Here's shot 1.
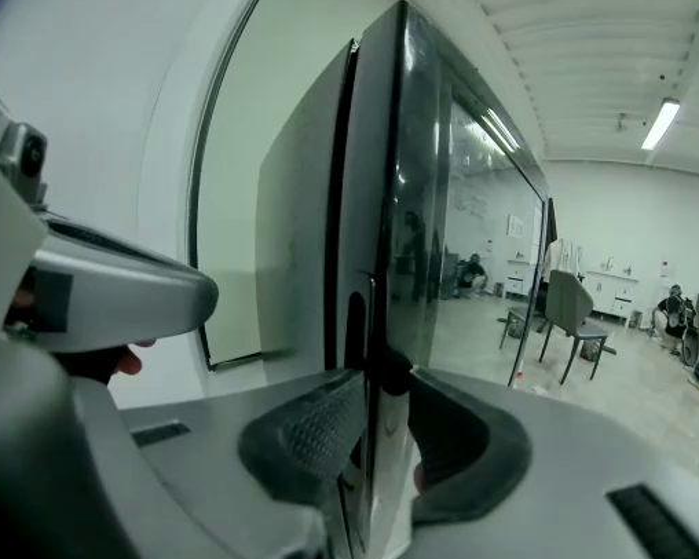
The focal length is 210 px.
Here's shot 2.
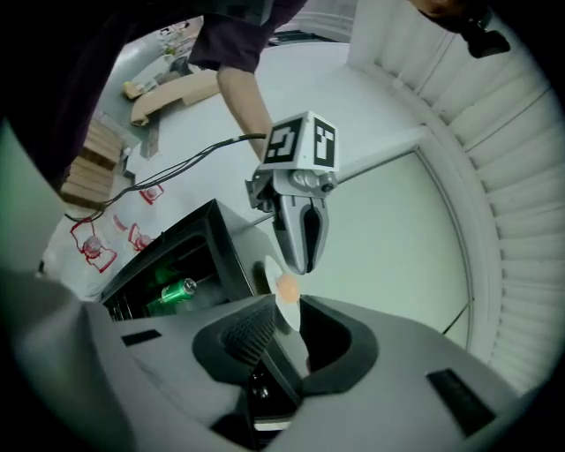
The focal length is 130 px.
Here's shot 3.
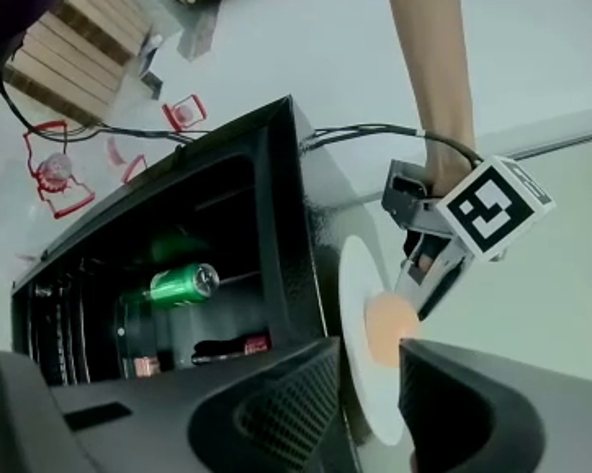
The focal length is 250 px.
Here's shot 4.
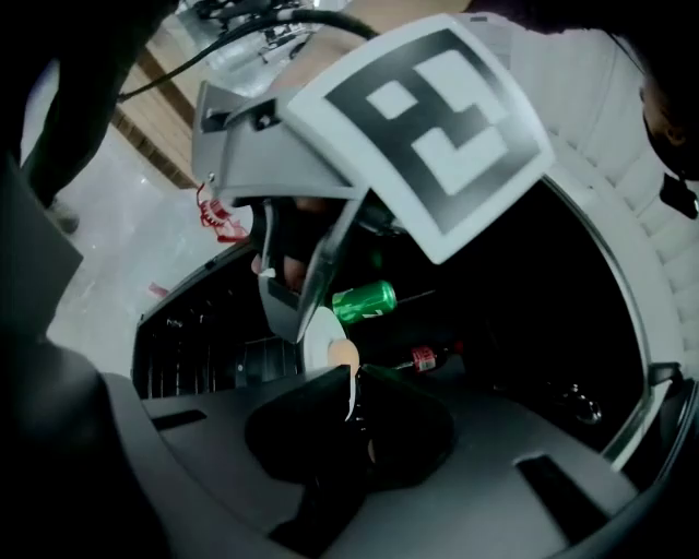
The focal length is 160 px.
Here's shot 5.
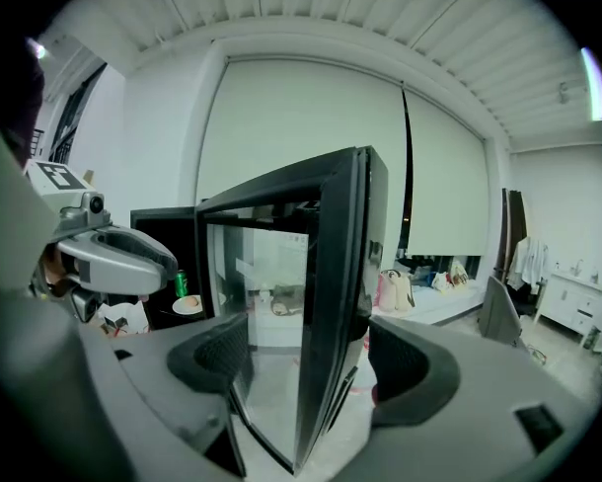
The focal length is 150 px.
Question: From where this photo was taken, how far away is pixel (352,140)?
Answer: 40.4 in from the camera.

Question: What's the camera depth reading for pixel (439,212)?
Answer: Close to 45.7 in.

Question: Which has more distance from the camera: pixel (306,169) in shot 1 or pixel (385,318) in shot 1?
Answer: Pixel (306,169) in shot 1 sits farther back.

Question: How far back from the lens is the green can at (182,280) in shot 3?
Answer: 15.8 in.

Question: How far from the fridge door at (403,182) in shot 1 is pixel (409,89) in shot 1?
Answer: Around 2.0 in, point to point.

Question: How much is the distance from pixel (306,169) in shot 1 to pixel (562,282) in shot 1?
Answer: They're about 67.3 in apart.

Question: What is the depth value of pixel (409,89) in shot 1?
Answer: The depth is 3.0 in.

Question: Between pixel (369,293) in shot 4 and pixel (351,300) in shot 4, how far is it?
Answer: Somewhere around 1.3 in.

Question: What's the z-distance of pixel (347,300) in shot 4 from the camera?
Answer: Approximately 11.1 in.

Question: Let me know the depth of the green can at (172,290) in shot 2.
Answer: The camera is 11.8 in from the green can at (172,290) in shot 2.

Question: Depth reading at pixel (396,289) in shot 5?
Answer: 38.7 in, roughly.

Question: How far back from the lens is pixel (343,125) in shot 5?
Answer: 39.2 in or so.

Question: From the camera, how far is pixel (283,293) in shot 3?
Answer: About 5.6 in.

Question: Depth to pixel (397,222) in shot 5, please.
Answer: Its depth is about 47.5 in.

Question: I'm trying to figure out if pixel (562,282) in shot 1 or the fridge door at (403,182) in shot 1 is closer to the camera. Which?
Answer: The fridge door at (403,182) in shot 1 is closer to the camera.

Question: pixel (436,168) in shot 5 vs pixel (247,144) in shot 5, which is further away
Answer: Looks like pixel (436,168) in shot 5.

